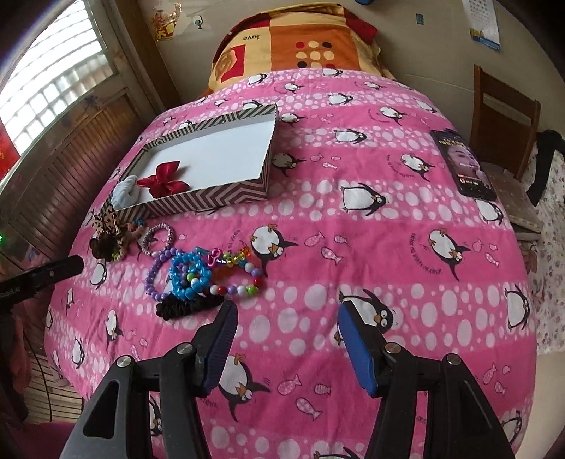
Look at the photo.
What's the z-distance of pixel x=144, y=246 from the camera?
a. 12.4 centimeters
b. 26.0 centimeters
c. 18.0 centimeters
b
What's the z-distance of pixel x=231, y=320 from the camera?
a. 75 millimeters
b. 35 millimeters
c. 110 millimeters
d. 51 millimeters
c
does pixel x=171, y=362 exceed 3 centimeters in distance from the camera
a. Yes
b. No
a
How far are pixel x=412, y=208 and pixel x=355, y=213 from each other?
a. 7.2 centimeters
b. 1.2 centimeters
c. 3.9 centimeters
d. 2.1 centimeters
a
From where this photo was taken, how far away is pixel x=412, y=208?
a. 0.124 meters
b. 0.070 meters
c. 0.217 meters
c
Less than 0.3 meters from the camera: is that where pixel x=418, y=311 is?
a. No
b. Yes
b
